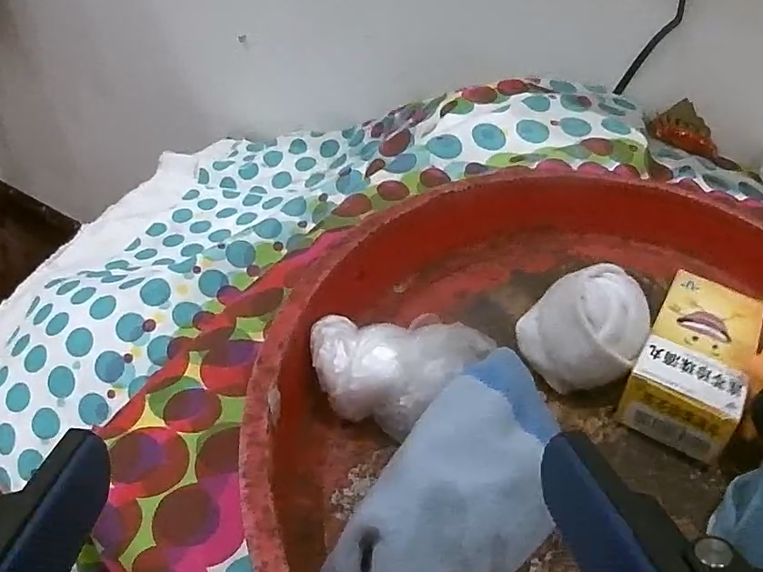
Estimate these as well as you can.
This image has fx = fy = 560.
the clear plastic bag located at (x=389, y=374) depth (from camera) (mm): 192
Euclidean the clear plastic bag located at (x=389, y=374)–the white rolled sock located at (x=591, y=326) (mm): 82
